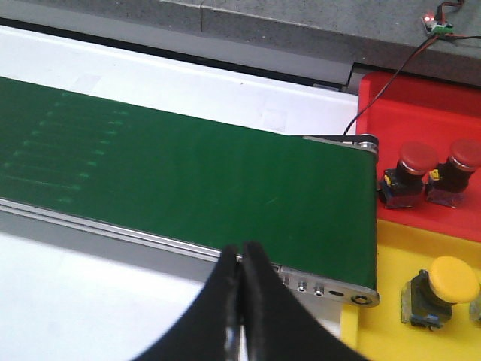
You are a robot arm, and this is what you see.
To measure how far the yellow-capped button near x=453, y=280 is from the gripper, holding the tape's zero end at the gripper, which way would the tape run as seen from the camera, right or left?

right

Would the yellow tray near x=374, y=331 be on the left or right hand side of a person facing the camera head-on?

left

